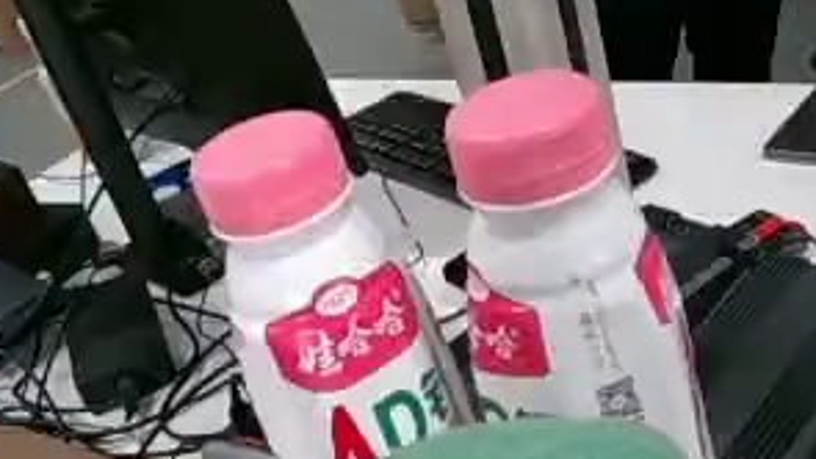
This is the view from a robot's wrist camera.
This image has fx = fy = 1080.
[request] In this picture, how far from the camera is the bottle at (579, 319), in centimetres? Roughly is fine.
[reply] 27 centimetres from the camera.
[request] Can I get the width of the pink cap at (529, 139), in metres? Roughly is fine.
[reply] 0.04 metres
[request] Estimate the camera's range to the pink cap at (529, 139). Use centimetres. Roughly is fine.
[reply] About 25 centimetres from the camera.
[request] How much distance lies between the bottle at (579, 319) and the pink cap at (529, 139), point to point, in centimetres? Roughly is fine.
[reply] Looks like 5 centimetres.
